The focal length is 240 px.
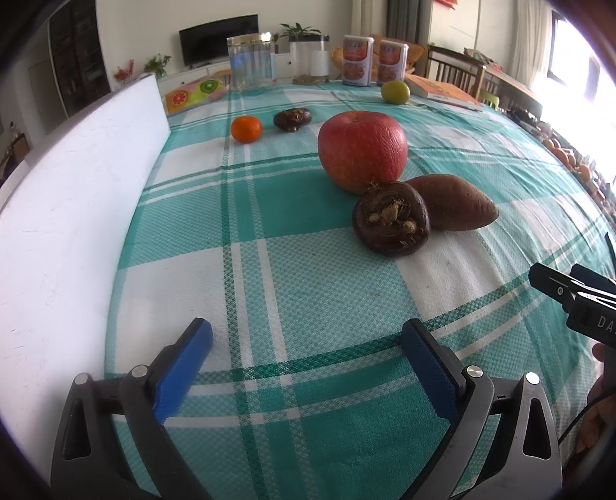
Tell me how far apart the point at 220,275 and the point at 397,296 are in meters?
0.101

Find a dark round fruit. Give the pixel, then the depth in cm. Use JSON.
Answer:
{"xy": [391, 224], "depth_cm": 12.4}

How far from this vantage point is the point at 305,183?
182 millimetres

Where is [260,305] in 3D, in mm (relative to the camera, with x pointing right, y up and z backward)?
(-23, -26, -121)

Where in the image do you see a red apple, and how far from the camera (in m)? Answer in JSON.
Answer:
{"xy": [362, 150], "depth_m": 0.134}

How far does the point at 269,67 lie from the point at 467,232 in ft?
1.429

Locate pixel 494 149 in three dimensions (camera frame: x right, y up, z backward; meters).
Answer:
(0.300, 0.166, -0.258)

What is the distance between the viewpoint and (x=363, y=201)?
0.135 meters

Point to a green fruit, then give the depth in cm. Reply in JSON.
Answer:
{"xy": [395, 91], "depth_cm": 30.7}

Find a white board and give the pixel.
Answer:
(58, 215)

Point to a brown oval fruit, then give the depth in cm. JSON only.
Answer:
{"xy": [451, 207], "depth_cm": 13.1}

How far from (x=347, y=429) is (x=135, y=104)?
31.0 cm

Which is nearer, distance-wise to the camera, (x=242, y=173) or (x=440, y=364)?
(x=440, y=364)

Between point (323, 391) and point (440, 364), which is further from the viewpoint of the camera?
point (323, 391)

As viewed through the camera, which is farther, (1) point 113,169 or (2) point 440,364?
(1) point 113,169

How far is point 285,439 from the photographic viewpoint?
0.264 ft

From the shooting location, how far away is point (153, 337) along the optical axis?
0.107m

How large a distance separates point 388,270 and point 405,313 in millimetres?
28

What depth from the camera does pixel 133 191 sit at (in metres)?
0.169

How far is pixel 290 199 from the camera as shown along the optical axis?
0.170 meters

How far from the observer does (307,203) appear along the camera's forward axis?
16.7 cm

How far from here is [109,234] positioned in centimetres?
13.0
